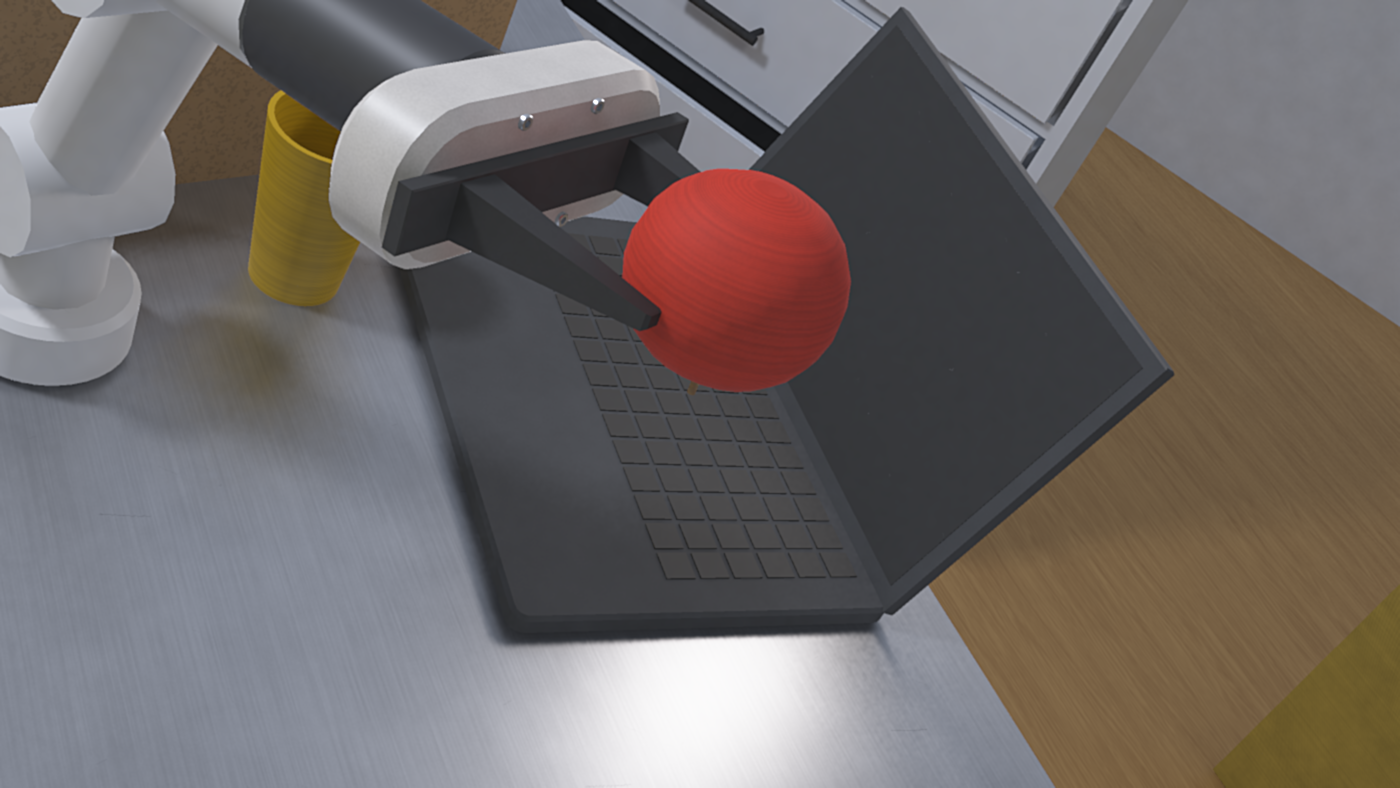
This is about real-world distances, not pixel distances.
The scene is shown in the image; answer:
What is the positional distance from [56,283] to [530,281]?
0.272m

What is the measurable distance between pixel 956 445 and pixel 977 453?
0.56 inches

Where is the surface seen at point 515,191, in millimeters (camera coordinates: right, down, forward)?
(-51, -56, 434)

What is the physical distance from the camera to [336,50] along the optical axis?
471 millimetres

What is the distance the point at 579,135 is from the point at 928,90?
449mm

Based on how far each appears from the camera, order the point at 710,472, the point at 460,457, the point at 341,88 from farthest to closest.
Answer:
the point at 710,472 > the point at 460,457 > the point at 341,88

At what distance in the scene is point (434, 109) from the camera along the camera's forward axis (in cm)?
42.1

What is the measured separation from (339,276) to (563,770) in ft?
0.970

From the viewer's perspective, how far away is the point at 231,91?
82.4 centimetres

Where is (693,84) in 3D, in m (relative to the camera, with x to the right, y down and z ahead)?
(-0.008, -0.380, 1.926)

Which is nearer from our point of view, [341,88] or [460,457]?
[341,88]

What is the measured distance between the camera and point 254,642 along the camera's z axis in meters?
0.650

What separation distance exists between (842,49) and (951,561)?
3.148 ft

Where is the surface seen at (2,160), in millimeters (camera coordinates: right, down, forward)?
(-285, -95, 640)

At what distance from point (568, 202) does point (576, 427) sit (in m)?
0.339

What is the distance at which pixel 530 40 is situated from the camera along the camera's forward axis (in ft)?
3.641

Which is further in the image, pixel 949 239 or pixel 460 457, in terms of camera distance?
pixel 949 239

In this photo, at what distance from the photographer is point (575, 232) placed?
0.936 m

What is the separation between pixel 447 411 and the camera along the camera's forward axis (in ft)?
2.577

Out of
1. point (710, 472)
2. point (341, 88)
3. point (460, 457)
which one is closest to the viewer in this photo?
point (341, 88)

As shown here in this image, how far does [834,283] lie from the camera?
0.423 meters

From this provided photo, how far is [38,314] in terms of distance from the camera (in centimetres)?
68.9
